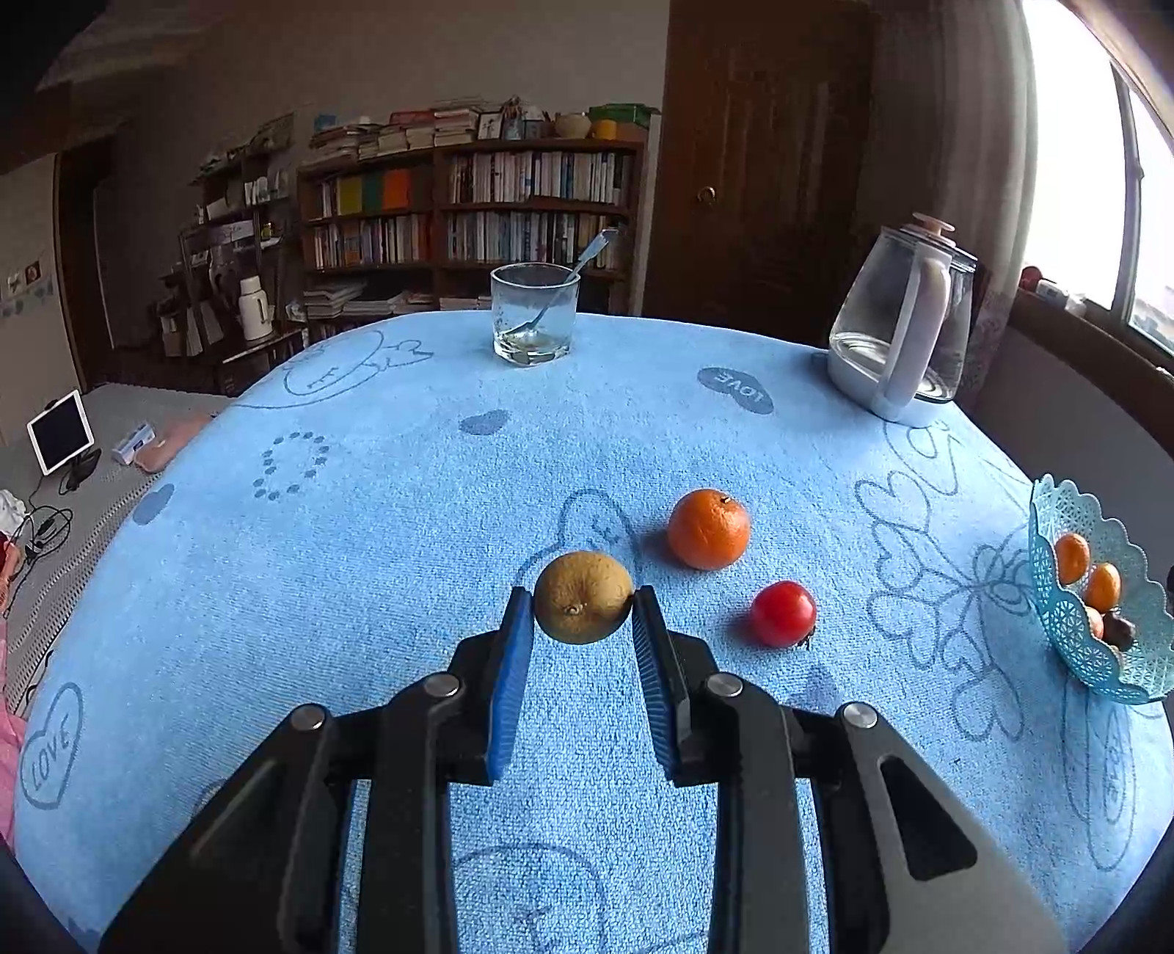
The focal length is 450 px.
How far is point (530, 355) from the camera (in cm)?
37.4
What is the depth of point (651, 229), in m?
1.634
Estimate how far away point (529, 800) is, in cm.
12.1
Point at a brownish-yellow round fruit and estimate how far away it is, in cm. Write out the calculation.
Position in the image: (580, 591)
Endpoints: (534, 597), (631, 597)
Apparent span = 631 - 534 = 97 px
Physical span: about 2.6 cm
Depth = focal length * physical span / apparent span = 450 * 2.6 / 97 = 12.1 cm
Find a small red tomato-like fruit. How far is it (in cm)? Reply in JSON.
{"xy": [784, 607], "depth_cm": 16.8}
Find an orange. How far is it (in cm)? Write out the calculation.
Position in the image: (706, 525)
Endpoints: (691, 565), (727, 494)
Apparent span = sqrt((727 - 691)^2 + (565 - 494)^2) = 80 px
Physical span: about 3.7 cm
Depth = focal length * physical span / apparent span = 450 * 3.7 / 80 = 20.8 cm
